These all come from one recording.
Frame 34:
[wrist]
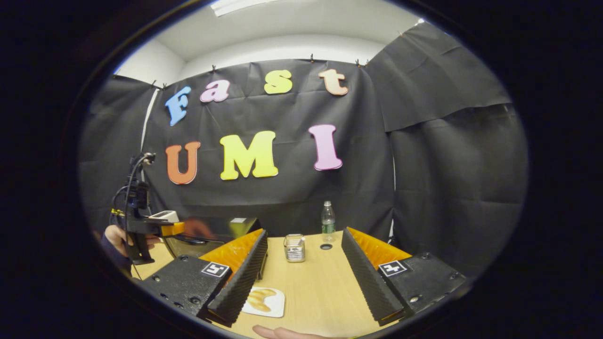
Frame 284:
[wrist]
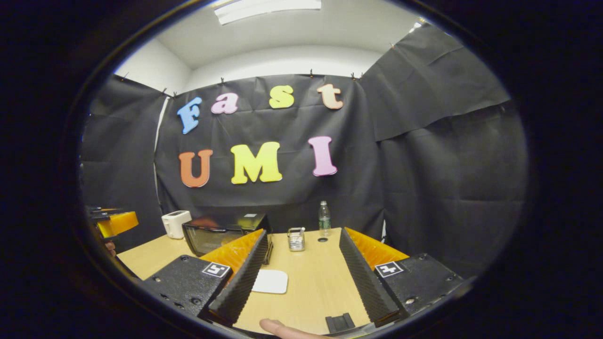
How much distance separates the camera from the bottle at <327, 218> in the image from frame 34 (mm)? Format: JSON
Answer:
{"answer_mm": 622}
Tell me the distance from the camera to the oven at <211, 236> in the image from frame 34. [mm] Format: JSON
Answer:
{"answer_mm": 354}
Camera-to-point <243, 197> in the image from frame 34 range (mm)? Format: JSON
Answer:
{"answer_mm": 826}
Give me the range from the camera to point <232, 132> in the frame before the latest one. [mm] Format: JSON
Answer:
{"answer_mm": 874}
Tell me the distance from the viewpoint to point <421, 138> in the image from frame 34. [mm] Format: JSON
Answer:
{"answer_mm": 588}
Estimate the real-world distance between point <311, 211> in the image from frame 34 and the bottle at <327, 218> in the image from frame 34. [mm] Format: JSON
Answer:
{"answer_mm": 233}
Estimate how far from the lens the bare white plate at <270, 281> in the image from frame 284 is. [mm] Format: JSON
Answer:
{"answer_mm": 366}
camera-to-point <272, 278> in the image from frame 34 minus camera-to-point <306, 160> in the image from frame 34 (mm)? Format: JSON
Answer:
{"answer_mm": -490}
